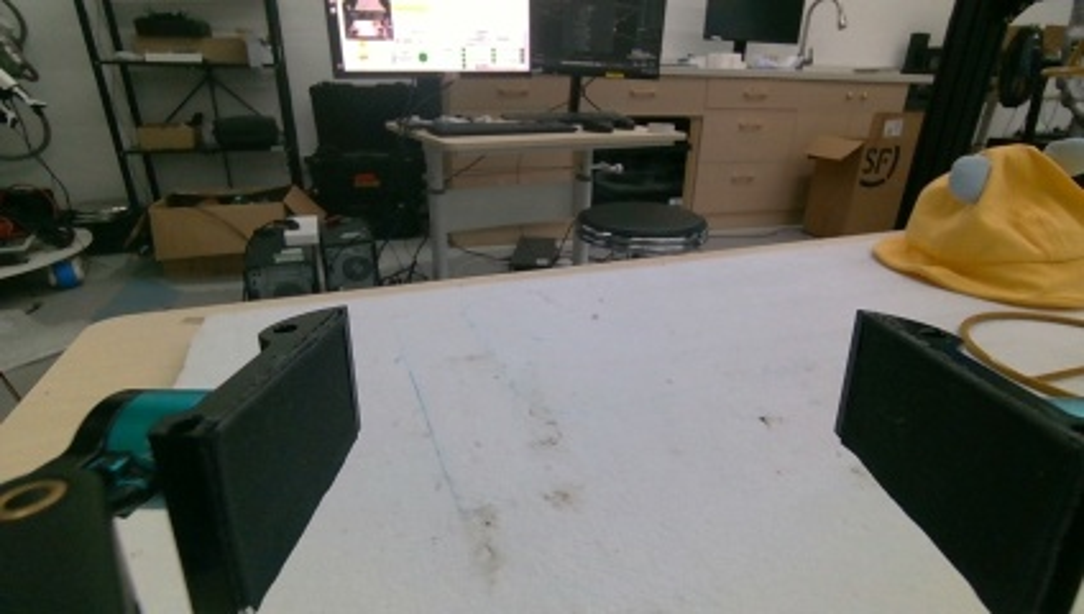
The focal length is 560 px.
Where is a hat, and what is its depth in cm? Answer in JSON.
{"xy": [1006, 231], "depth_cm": 47.7}
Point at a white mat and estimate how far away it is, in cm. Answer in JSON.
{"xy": [602, 436], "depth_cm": 28.4}
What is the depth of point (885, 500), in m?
0.244
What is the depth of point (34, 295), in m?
2.078
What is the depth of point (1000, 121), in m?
3.366
